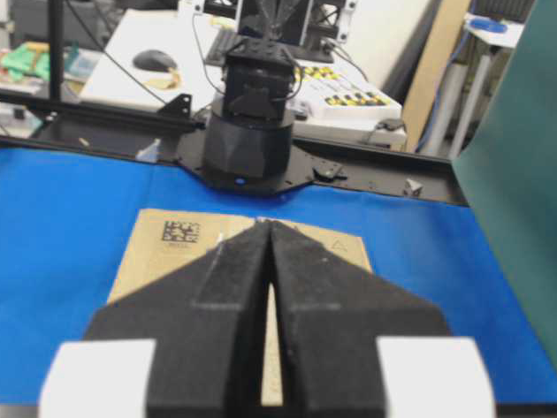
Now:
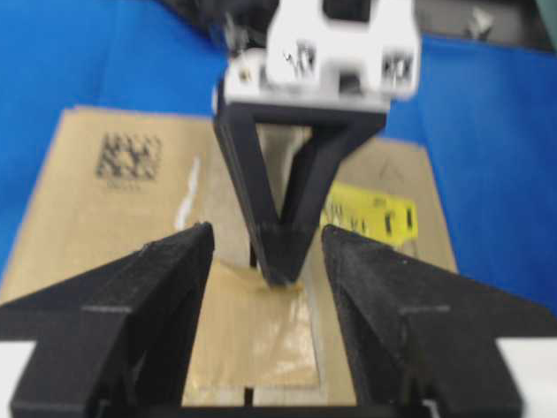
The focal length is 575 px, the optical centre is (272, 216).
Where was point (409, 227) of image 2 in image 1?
hidden
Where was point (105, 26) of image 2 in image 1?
[145, 184]
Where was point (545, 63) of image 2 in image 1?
[462, 213]
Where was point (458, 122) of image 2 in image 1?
[397, 247]
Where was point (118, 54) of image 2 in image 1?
[155, 201]
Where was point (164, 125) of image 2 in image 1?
[200, 217]
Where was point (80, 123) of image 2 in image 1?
[149, 216]
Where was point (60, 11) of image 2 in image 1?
[113, 175]
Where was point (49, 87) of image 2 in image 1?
[108, 219]
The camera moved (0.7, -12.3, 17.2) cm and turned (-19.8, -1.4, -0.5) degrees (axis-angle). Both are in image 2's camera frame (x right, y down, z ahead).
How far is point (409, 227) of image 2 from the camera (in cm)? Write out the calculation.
Match in image 1: hidden, so can't triangulate
Depth ≈ 29.3 cm
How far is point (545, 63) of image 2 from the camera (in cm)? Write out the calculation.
Match in image 1: (462, 213)
Lens distortion: small
With the camera's turn undone = (462, 213) rotated by (19.8, 1.4, 0.5) degrees = (492, 7)
Parallax in y = 7 - 63 = -56 px
Pixels from centre = 7 - 216 = -209 px
Depth = (focal length · move down - pixels from centre · move ahead) / parallax = (575 · (-12.3) - (-209) · 17.2) / (-56) = (-7072.5 - (-3594.8)) / (-56) = -3477.7 / (-56) = 62.1 cm
